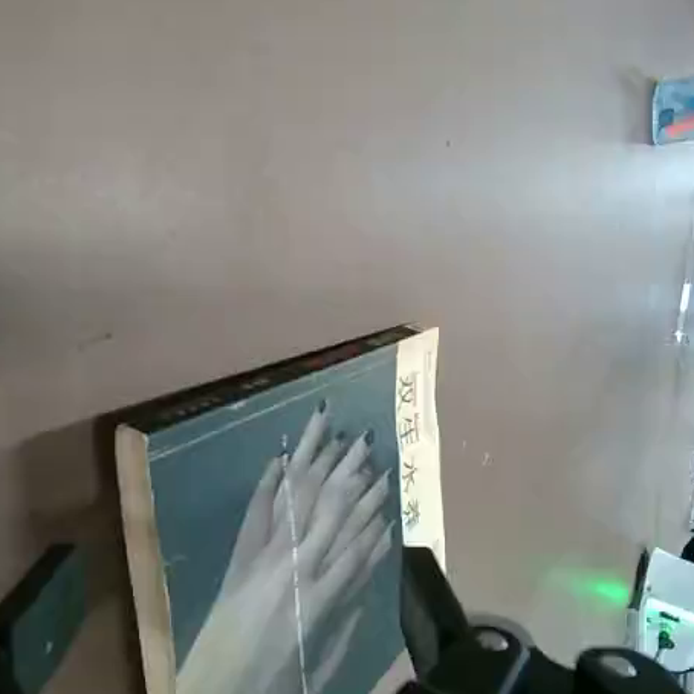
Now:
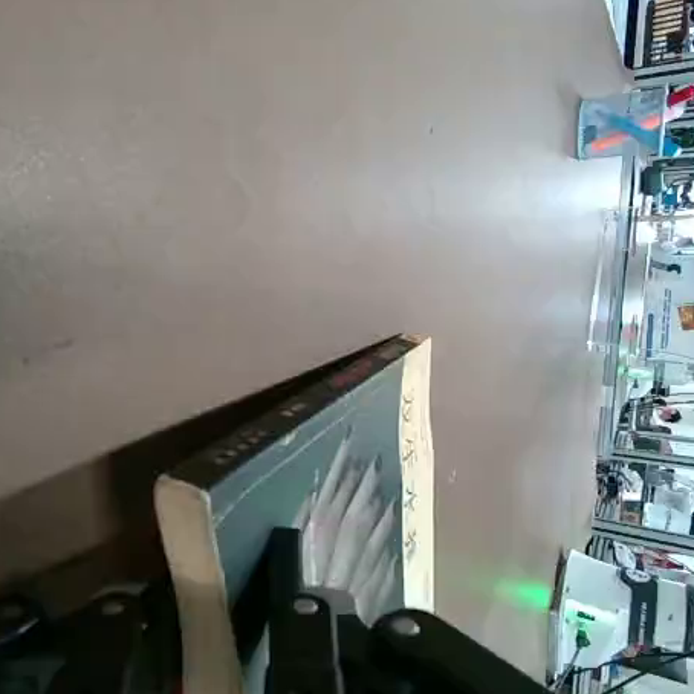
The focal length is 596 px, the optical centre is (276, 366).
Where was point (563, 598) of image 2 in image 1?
[644, 597]
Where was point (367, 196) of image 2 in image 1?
[379, 212]
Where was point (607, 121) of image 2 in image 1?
[685, 104]
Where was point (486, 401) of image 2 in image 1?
[530, 392]
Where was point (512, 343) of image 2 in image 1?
[563, 335]
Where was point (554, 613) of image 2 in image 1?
[634, 611]
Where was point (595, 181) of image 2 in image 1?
[682, 165]
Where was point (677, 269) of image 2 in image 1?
out of view
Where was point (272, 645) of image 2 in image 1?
on the gripper
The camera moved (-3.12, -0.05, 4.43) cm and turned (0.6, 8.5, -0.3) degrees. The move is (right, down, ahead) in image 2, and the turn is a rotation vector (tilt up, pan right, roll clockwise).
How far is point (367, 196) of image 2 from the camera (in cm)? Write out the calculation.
In image 1: (379, 212)
Lens distortion: small
Without the rotation = (379, 212) rotated by (-0.6, -8.5, 0.3) degrees = (290, 221)
Parallax in x = 290 - 367 = -77 px
Pixels from centre = 290 - 276 = 14 px
Depth = (focal length * move right - pixels from centre * move ahead) / parallax = (596 * (-3.12) - 14 * 4.43) / (-77) = (-1859.52 - 62.02) / (-77) = -1921.54 / (-77) = 25.0 cm
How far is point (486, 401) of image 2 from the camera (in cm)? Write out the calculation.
In image 1: (530, 392)
Lens distortion: small
Without the rotation = (530, 392) rotated by (-0.6, -8.5, 0.3) degrees = (431, 398)
Parallax in x = 431 - 486 = -55 px
Pixels from centre = 431 - 276 = 155 px
Depth = (focal length * move right - pixels from centre * move ahead) / parallax = (596 * (-3.12) - 155 * 4.43) / (-55) = (-1859.52 - 686.65) / (-55) = -2546.17 / (-55) = 46.3 cm
